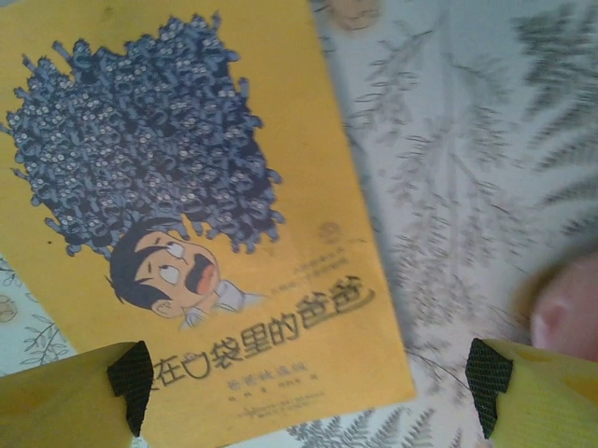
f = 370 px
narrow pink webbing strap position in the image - not in this picture
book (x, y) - (187, 187)
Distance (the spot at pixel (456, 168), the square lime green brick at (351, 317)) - not in view
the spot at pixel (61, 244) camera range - 0.15 m
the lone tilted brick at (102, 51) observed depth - not visible
